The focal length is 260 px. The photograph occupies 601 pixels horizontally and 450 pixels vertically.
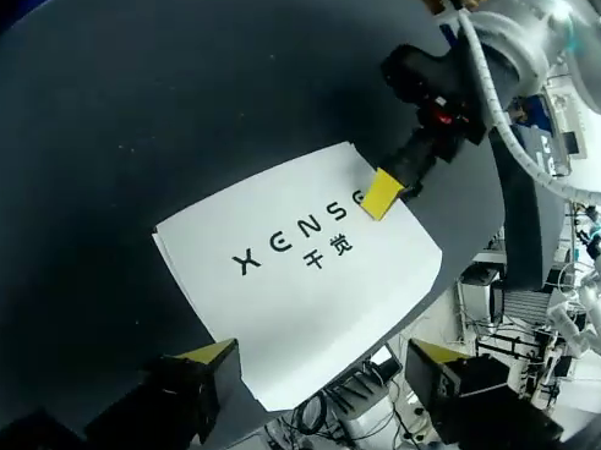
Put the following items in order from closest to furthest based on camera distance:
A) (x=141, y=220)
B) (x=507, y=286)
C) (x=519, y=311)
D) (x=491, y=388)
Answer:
(x=491, y=388) < (x=141, y=220) < (x=507, y=286) < (x=519, y=311)

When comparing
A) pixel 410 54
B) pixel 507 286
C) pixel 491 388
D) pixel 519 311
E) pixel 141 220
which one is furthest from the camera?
pixel 519 311

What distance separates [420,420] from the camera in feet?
4.506

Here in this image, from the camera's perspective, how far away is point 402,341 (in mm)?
1302

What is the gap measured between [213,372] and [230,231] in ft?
0.358

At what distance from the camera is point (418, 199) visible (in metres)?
0.344

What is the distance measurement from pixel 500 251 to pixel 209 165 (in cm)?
135.3

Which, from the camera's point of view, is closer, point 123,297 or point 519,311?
point 123,297

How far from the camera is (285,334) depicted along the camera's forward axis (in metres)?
0.148

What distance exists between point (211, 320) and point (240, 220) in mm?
72

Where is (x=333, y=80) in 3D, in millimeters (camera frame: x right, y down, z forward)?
(38, -189, 294)

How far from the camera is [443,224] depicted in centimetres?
36.9

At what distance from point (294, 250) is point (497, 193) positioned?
0.577 m

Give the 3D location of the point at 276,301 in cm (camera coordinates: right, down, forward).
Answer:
(-1.6, 4.8, 15.7)

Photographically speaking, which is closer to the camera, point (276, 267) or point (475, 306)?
point (276, 267)

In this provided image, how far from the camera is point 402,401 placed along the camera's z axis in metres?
1.310

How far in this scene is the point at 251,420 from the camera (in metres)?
0.218

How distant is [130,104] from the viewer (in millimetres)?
194

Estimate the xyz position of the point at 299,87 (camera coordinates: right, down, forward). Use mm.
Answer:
(-4, -162, 272)

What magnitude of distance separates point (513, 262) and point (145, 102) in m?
1.311

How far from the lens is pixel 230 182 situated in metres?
0.235

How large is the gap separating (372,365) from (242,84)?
1311 mm

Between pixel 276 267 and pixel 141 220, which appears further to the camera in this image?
pixel 141 220
